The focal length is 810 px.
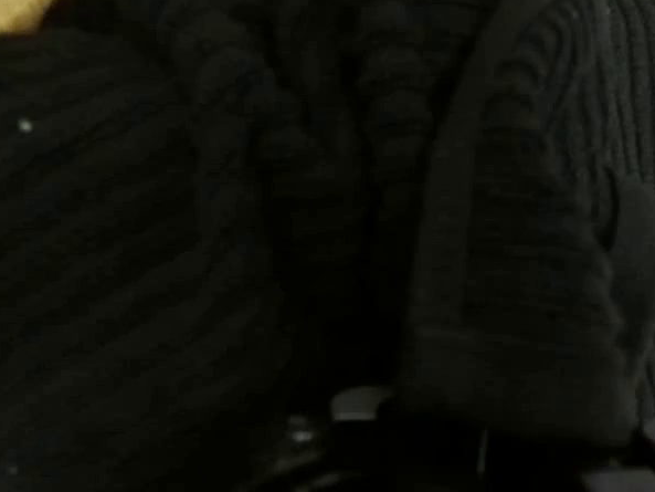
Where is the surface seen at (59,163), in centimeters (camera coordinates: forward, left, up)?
(12.0, 4.0, 1.2)

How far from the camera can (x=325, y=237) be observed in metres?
0.131

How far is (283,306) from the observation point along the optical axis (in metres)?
0.129

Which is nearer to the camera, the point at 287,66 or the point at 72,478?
the point at 72,478

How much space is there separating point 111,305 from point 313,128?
0.143 ft

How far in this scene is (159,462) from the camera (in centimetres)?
11.8

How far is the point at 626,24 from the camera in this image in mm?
215

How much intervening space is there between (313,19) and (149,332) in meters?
0.059

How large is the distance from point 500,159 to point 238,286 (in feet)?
0.151

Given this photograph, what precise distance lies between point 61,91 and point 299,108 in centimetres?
3.8

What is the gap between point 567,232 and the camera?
0.126 m

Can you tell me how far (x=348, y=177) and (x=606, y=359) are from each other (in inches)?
1.91

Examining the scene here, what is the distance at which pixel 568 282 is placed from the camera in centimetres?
12.2

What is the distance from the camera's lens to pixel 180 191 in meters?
0.126

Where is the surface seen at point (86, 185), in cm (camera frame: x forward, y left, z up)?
(12.1, 3.6, 0.9)

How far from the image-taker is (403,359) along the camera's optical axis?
0.117 metres

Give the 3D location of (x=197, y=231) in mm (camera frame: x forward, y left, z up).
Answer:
(126, 20, 2)

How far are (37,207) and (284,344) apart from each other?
43 mm

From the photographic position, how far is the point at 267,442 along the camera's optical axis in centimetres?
11.5
